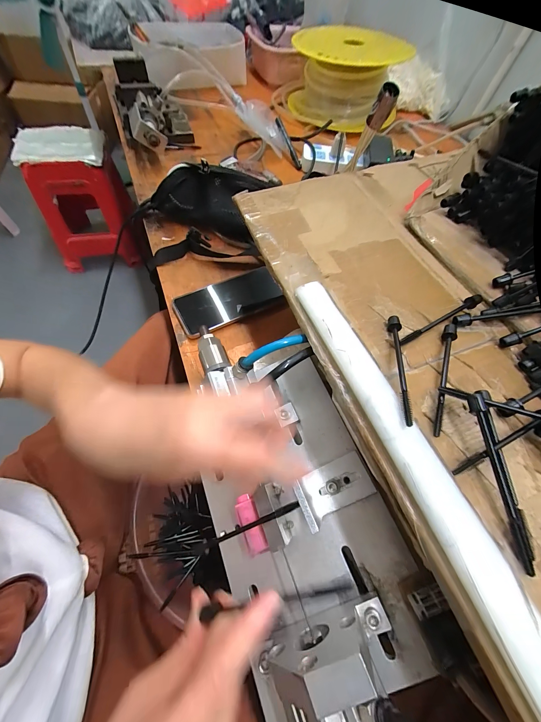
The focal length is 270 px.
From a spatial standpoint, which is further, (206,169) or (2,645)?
(206,169)

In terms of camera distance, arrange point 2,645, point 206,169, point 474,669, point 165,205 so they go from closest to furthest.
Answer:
point 474,669 → point 2,645 → point 206,169 → point 165,205

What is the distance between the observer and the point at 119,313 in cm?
175.9

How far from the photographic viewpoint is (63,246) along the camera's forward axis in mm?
1332

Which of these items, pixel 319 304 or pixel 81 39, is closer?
pixel 319 304

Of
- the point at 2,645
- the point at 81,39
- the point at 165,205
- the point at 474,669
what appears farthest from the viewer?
the point at 81,39

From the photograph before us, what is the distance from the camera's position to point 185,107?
701 mm

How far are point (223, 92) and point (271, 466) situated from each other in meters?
0.932

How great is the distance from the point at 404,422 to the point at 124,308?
1906 millimetres

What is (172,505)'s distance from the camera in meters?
0.472

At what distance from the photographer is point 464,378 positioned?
21.0cm

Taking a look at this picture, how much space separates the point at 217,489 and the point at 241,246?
38.7cm

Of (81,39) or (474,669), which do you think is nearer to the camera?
(474,669)

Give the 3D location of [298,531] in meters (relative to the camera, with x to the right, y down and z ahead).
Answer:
(0.025, 0.156, 0.246)

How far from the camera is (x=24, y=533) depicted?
0.274 metres

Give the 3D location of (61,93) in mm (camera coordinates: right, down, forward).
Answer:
(-1427, -1823, 1824)

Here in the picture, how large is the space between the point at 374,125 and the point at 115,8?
1.133 meters

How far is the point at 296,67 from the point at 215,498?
1.108m

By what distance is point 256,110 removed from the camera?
61.7cm

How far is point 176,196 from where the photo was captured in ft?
1.515

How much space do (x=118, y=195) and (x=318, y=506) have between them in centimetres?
153.6

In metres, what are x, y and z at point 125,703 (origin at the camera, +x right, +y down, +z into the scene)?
(-0.079, 0.185, 0.145)

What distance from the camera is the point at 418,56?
2.586ft
